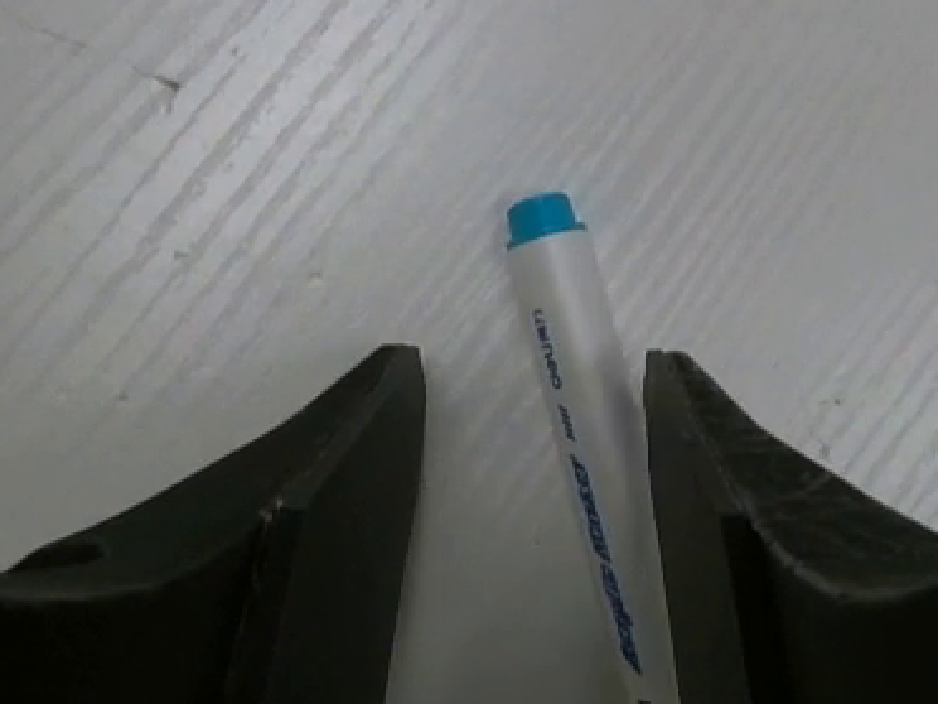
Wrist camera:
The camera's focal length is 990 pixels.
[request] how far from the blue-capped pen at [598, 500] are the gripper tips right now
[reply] 22 mm
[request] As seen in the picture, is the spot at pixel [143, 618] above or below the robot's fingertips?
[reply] below
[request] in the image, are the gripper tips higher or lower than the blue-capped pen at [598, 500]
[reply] higher
